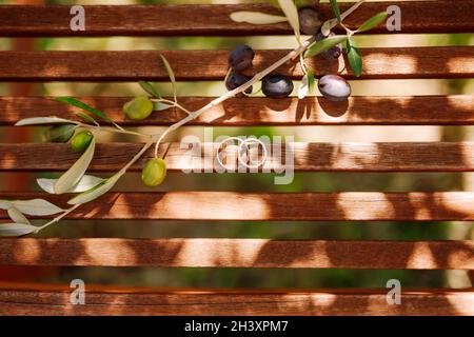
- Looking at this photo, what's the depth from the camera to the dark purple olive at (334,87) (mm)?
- 489 mm
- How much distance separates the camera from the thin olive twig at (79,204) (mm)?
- 500 mm
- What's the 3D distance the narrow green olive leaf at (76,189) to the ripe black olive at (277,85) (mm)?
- 152 mm
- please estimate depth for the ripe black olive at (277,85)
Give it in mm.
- 497 mm
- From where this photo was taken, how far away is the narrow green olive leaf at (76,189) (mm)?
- 493 mm
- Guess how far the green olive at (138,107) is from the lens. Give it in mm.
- 495 mm
